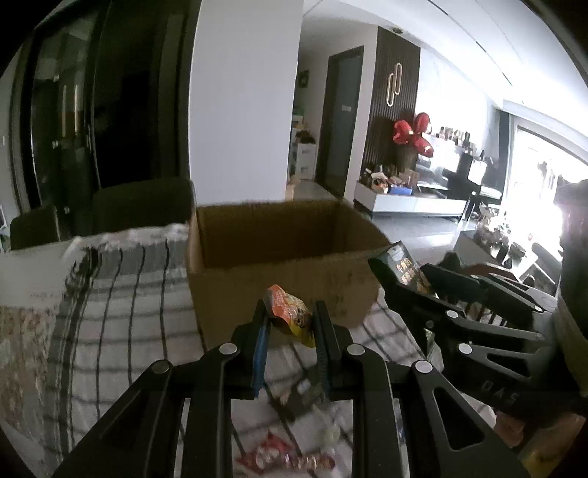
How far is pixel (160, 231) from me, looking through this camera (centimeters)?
51.4 centimeters
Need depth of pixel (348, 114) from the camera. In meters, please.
2.470 meters
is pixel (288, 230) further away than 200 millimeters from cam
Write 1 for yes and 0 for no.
1
